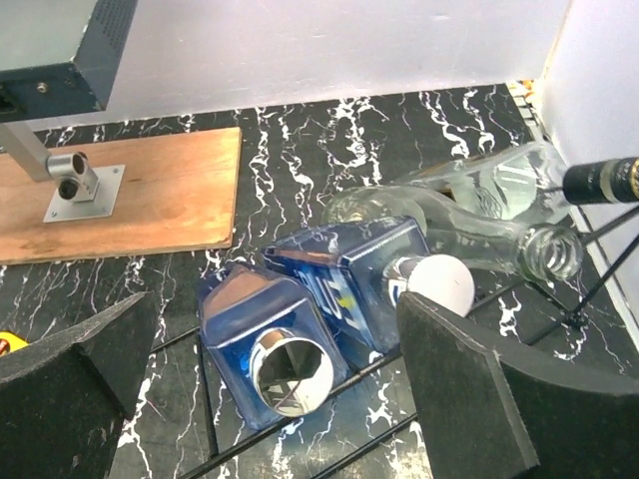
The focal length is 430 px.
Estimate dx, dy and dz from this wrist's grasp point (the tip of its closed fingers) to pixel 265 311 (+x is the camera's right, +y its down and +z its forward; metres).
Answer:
(-0.006, 0.017, 0.067)

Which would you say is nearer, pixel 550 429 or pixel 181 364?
pixel 550 429

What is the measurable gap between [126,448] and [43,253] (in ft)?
0.946

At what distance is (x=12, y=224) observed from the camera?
0.569 m

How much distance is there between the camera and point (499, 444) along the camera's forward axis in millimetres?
82

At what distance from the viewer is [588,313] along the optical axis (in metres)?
0.458

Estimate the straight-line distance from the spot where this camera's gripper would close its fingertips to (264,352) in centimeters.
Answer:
4.7

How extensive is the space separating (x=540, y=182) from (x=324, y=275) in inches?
7.58

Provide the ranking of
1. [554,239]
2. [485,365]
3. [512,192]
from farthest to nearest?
1. [512,192]
2. [554,239]
3. [485,365]

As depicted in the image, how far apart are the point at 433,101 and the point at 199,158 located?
14.46 inches

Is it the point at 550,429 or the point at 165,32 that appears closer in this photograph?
the point at 550,429

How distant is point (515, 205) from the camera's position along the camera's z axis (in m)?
0.349

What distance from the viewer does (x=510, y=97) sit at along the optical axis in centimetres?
67.5

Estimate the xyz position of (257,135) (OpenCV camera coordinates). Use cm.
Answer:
(-9.8, -16.1, 66.5)

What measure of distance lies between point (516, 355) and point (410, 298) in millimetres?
49

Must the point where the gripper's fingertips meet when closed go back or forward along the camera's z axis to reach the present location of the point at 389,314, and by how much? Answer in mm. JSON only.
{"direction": "forward", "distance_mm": 80}

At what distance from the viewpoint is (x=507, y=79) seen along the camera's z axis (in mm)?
700

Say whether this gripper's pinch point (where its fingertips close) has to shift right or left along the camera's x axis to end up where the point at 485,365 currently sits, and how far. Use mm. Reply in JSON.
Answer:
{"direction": "right", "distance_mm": 54}

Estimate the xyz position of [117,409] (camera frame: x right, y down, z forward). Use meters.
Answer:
(-0.053, 0.045, 0.109)

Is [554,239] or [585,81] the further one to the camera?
[585,81]

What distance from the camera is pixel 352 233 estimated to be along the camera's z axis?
28.1 centimetres

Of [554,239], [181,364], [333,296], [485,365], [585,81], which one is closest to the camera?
[485,365]

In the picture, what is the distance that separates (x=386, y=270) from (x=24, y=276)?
1.699 ft

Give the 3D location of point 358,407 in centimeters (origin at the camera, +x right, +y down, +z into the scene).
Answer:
(3.6, 16.0, 41.3)

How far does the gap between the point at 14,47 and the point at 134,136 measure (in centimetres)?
43.0

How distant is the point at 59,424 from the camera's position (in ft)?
0.261

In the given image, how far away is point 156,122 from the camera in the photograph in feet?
2.309
